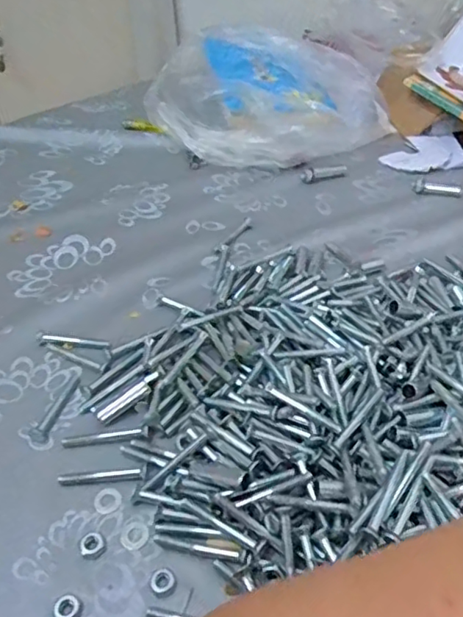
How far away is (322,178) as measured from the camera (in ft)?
2.109

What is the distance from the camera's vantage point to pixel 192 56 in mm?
702

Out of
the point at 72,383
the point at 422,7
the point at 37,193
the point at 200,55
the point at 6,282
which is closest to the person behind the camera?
the point at 72,383

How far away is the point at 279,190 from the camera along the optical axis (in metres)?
0.637

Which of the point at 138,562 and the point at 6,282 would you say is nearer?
the point at 138,562

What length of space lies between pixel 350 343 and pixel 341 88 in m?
0.425

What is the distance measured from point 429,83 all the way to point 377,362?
0.432m

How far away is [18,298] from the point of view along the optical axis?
0.502m

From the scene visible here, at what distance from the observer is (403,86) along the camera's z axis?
71.5 centimetres

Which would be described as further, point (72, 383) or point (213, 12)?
point (213, 12)

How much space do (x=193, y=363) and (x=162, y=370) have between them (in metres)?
0.024

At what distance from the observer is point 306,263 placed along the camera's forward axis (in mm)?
519

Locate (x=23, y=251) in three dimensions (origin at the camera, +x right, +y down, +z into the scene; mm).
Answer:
(-191, -54, 549)

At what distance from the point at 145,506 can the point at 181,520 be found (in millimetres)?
25

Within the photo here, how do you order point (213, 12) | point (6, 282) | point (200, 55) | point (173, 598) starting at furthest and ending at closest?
1. point (213, 12)
2. point (200, 55)
3. point (6, 282)
4. point (173, 598)

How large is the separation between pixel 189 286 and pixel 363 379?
181 mm

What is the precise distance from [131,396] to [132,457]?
0.046 metres

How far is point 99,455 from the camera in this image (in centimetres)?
39.6

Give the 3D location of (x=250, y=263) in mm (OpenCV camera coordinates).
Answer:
(17, -41, 531)

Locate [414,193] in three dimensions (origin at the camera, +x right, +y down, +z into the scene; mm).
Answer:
(202, -127, 627)

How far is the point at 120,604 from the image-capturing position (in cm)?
33.4

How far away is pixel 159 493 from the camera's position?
0.373 metres

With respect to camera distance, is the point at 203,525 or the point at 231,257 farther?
the point at 231,257
